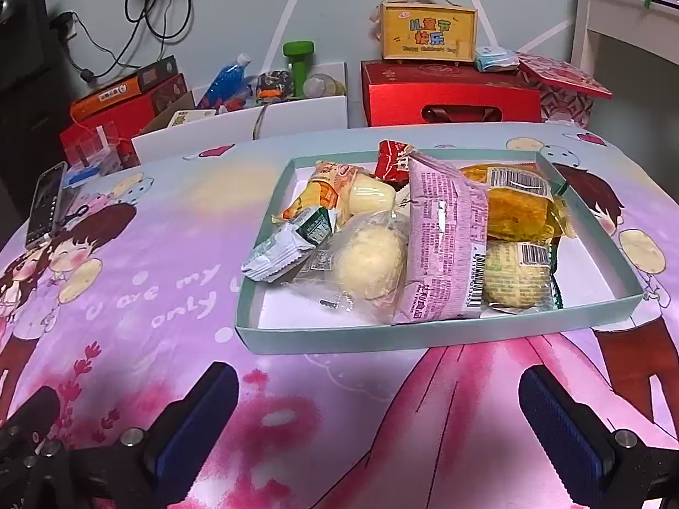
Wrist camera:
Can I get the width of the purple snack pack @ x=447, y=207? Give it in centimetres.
4.5 centimetres or so.
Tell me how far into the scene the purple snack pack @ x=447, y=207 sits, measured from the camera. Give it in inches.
About 7.3 inches from the camera.
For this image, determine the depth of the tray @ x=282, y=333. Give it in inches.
Close to 7.9 inches.
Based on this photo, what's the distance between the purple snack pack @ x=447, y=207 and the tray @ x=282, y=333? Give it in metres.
About 0.124 metres, straight-line.
